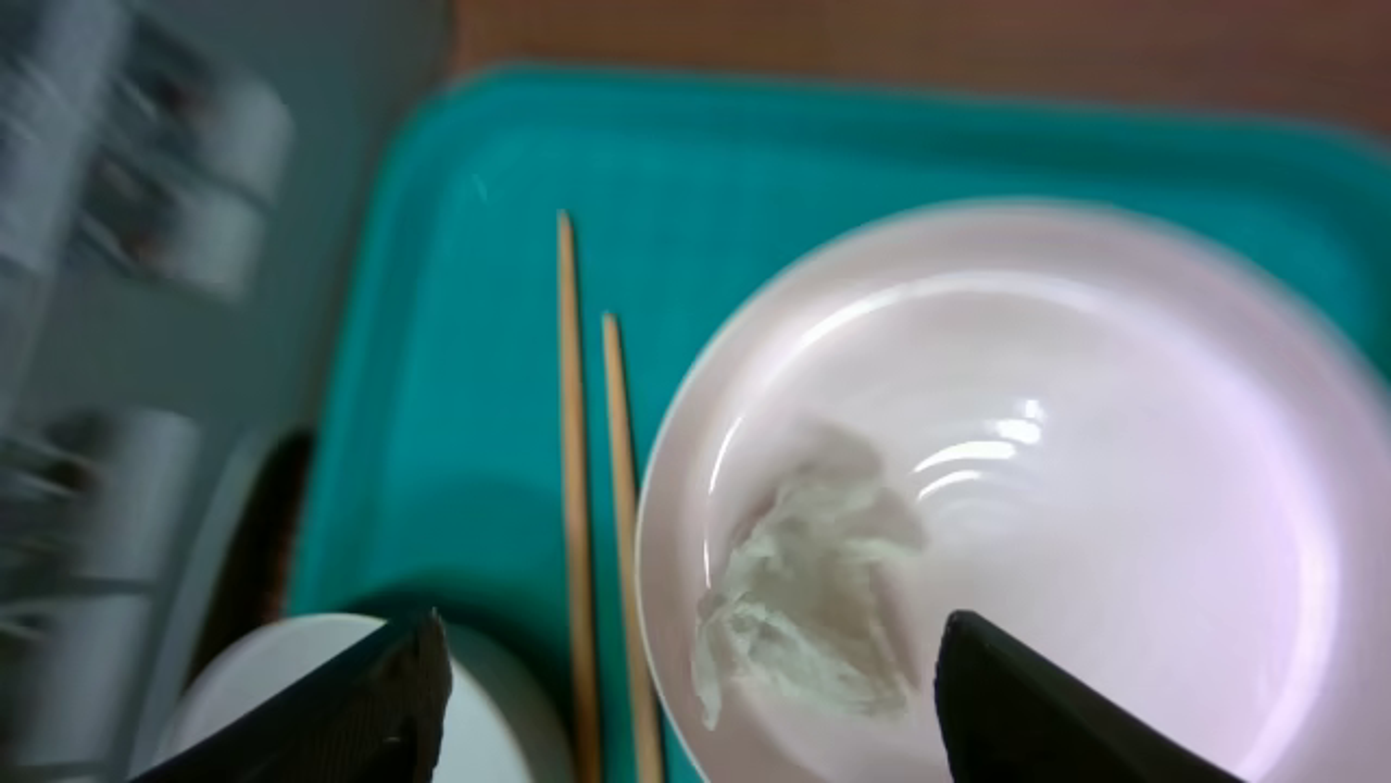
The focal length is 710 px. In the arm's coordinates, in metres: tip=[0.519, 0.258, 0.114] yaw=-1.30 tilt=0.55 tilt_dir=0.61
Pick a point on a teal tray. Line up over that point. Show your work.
Teal tray: at (707, 175)
Where the gripper would land: (769, 542)
Offset right in the picture ≈ -0.019 m
Offset up in the picture ≈ 0.114 m
Picture right, in the arm's axes = (cos(yaw), sin(yaw)) = (cos(-1.30), sin(-1.30)) = (0.267, -0.964)
Picture up, in the arm's axes = (-sin(yaw), cos(yaw)) = (0.964, 0.267)
Move = offset right × picture right + offset up × picture up = -0.019 × (0.267, -0.964) + 0.114 × (0.964, 0.267) = (0.105, 0.049) m
Goal = tip + move = (0.519, 0.258) + (0.105, 0.049) = (0.624, 0.307) m
Length of the move = √(0.105² + 0.049²) = 0.116 m
Lined up before the move (within 0.02 m)? 0.116 ≥ 0.02, so no
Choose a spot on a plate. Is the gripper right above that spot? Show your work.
Plate: at (1026, 357)
Where the gripper would land: (769, 542)
Offset right in the picture ≈ 0.073 m
Offset up in the picture ≈ 0.052 m
Picture right, in the arm's axes = (cos(yaw), sin(yaw)) = (cos(-1.30), sin(-1.30)) = (0.267, -0.964)
Picture up, in the arm's axes = (-sin(yaw), cos(yaw)) = (0.964, 0.267)
Move = offset right × picture right + offset up × picture up = 0.073 × (0.267, -0.964) + 0.052 × (0.964, 0.267) = (0.070, -0.056) m
Goal = tip + move = (0.519, 0.258) + (0.070, -0.056) = (0.589, 0.202) m
Length of the move = √(0.070² + (-0.056)²) = 0.090 m
Lined up (within 0.02 m)? 0.090 ≥ 0.02, so no
